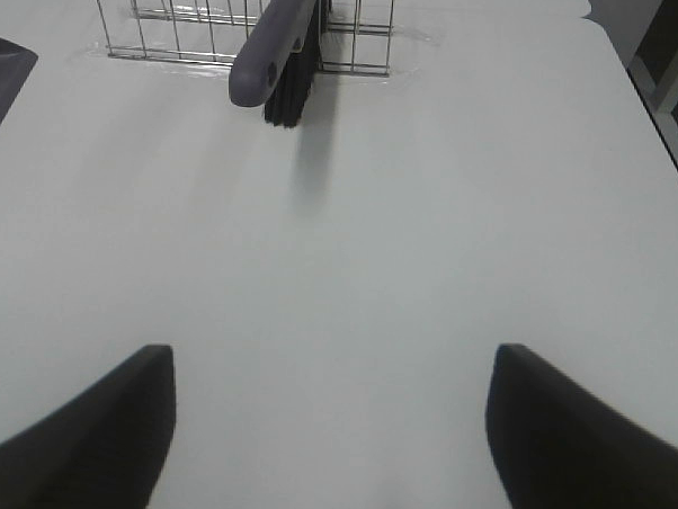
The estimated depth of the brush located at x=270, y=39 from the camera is 40.7cm.
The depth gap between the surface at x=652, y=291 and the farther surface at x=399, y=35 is 21.6cm.
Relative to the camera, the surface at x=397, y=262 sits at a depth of 42.7cm.
